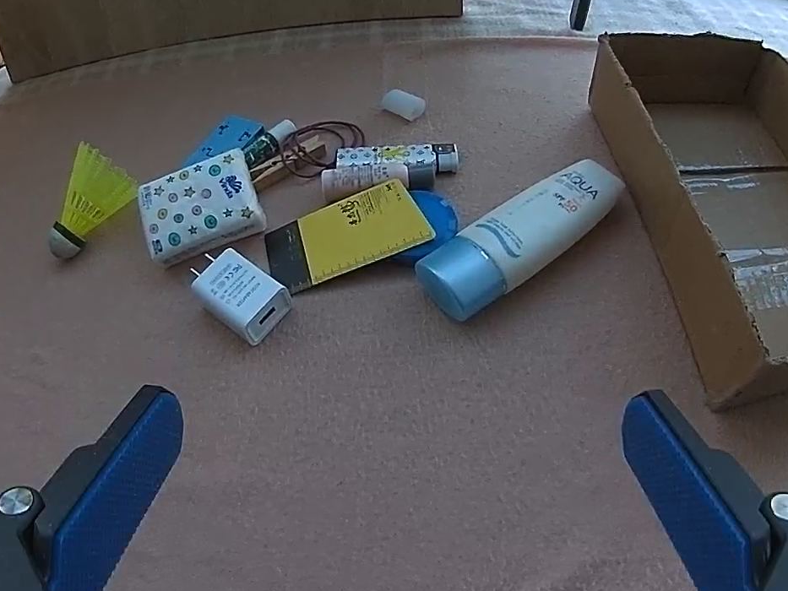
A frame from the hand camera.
Operator: To slide the white charger plug at 241,296 until it touches the yellow booklet at 360,237, which way, left or right, must the white charger plug at 241,296 be pushed as seen in the image?
Robot: right
Operator: Were the star-patterned tissue pack at 199,216 swapped with the blue cap at 461,279, would the star-patterned tissue pack at 199,216 move toward the right side of the frame?
Robot: yes
Operator: To nest the yellow shuttlecock at 85,203 onto the yellow booklet at 360,237, which horizontal direction must the yellow shuttlecock at 85,203 move as the camera sees it: left or right?
Robot: right
Operator: If the star-patterned tissue pack at 199,216 and the blue cap at 461,279 swapped places, would the star-patterned tissue pack at 199,216 end up farther left in the picture?
Robot: no
